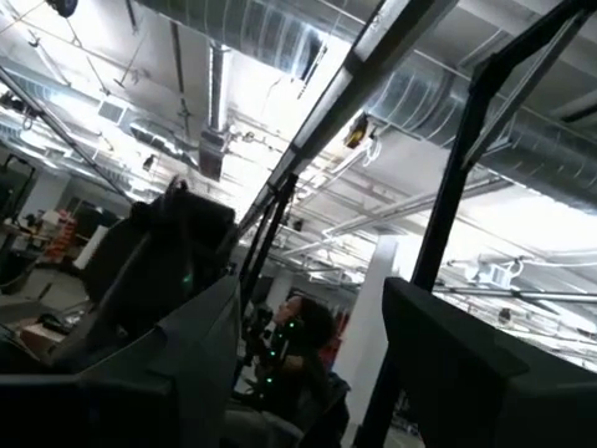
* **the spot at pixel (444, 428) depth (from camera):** 7.6 cm.
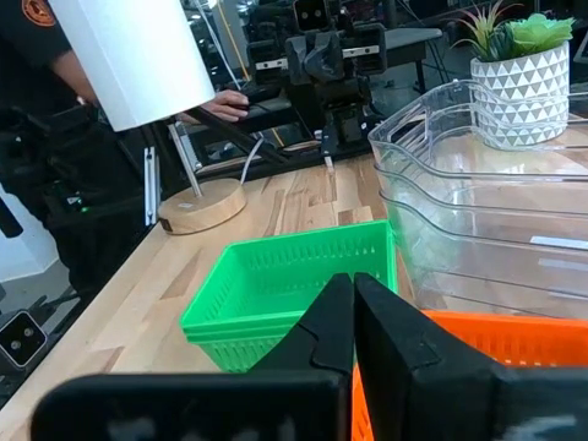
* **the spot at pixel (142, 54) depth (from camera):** 52.0 cm.
